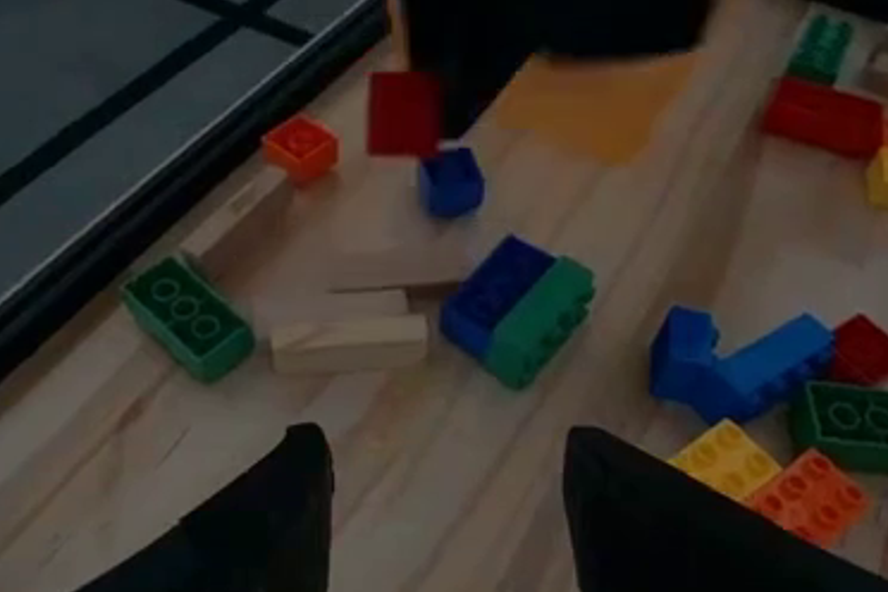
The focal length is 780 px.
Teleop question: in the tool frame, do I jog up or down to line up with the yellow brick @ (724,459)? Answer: down
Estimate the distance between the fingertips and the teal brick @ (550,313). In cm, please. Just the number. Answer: 26.3
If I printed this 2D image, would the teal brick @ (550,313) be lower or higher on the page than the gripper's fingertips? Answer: Higher.
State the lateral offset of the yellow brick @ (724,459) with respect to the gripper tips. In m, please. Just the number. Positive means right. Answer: 0.135
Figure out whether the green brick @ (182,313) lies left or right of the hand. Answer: left
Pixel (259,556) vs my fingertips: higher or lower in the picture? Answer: Lower.
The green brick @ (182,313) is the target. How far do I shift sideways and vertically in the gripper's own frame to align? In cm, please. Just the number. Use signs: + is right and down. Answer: -11.2, 6.4
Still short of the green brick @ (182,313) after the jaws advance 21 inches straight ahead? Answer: No.
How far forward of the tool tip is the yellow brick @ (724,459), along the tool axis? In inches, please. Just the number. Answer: 7.8
